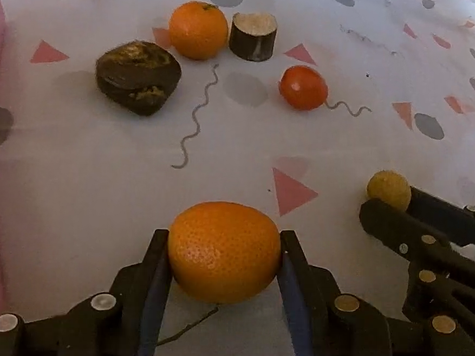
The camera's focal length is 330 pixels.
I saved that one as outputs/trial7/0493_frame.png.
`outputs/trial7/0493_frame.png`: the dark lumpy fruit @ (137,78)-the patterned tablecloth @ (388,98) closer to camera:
the dark lumpy fruit
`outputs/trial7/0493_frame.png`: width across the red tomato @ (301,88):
3.0 centimeters
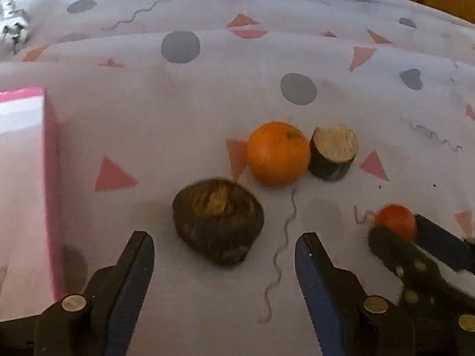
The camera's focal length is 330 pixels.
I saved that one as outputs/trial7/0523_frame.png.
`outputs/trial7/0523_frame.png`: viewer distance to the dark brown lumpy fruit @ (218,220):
16.0 centimeters
